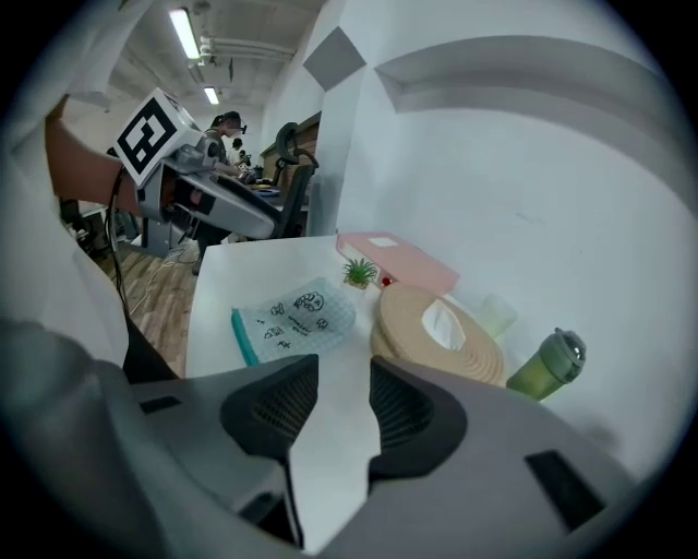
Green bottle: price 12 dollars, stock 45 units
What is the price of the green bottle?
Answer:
12 dollars
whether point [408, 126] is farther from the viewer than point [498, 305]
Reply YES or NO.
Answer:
YES
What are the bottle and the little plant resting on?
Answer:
A white tabletop
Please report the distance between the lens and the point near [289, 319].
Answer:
25 centimeters
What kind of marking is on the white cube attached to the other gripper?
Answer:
A black-and-white square marker pattern
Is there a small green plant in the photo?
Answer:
Yes, there is a small spiky green plant.
